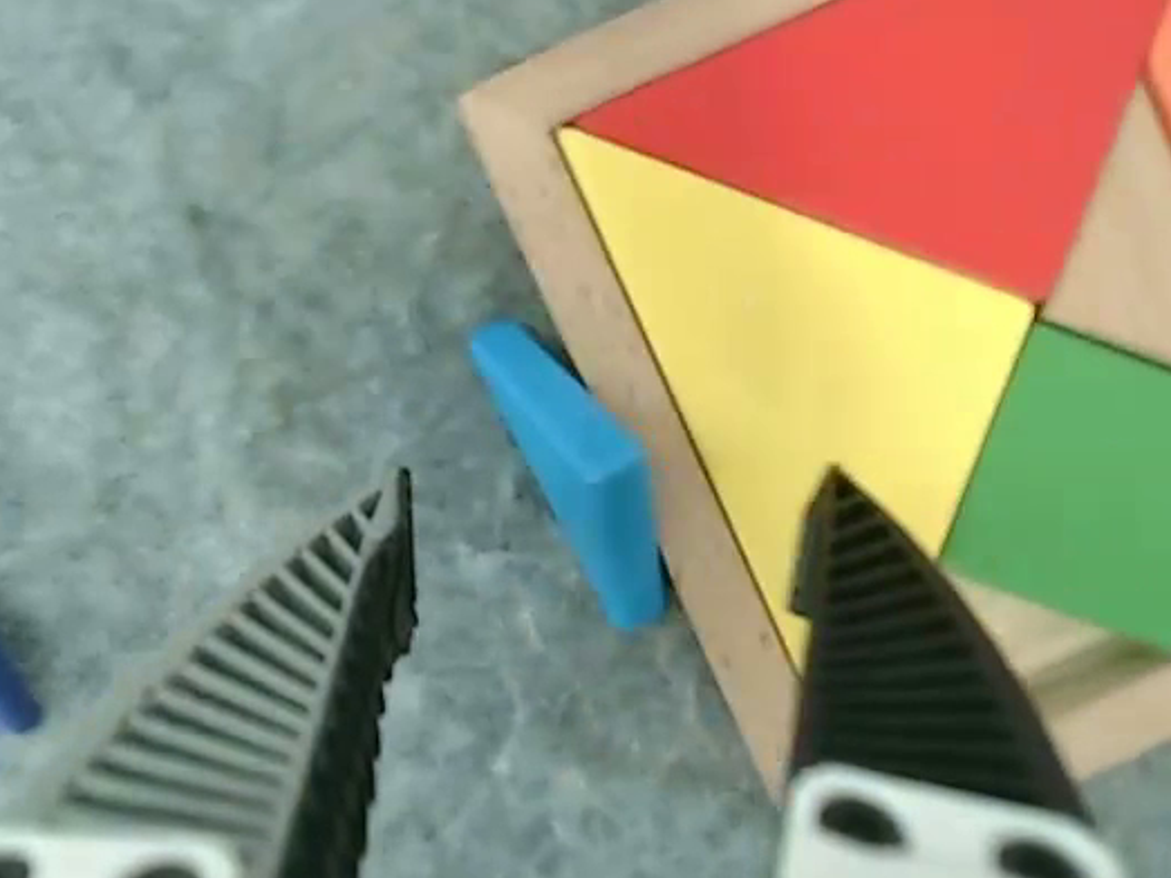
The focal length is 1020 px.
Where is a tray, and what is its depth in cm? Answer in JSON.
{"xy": [583, 285], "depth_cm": 12.6}
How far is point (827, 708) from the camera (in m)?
0.084
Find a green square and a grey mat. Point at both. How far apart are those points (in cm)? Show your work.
Green square: pixel (1098, 489), depth: about 13.0 cm
Grey mat: pixel (148, 178), depth: about 13.4 cm
Offset across the image: about 12.9 cm
Depth offset = 13.4 - 13.0 = 0.4 cm
Total distance = sqrt(offset across the image^2 + depth offset^2) = sqrt(12.9^2 + 0.4^2) = 12.9 cm
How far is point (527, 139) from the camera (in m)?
0.126
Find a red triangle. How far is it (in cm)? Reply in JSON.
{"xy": [910, 106], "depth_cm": 12.7}
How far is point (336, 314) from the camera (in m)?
0.134
